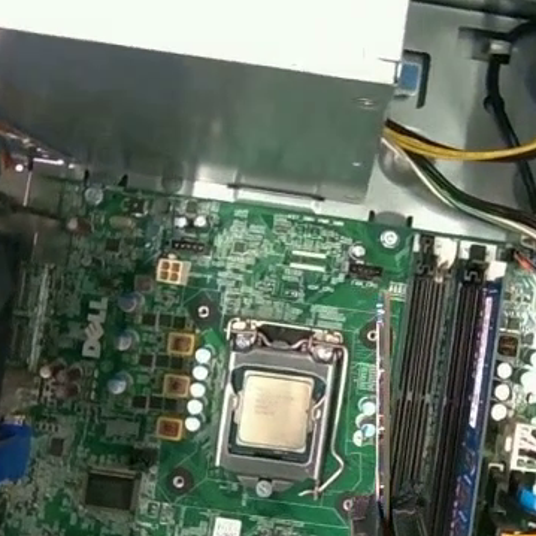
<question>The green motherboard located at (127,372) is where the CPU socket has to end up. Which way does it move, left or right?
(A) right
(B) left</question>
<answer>B</answer>
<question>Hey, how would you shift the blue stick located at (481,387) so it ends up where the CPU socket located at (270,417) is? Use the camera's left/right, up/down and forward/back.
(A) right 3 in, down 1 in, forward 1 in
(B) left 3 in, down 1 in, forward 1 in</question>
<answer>B</answer>
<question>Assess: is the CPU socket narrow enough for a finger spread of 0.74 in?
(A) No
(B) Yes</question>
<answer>A</answer>
